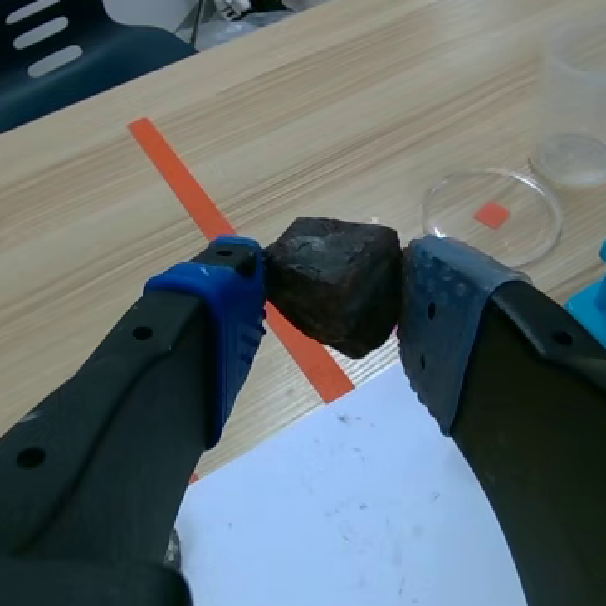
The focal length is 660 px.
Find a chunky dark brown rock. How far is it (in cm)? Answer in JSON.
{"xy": [332, 273], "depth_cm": 13.2}
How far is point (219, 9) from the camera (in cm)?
203.2
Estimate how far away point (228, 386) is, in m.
0.129
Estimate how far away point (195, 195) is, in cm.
49.8
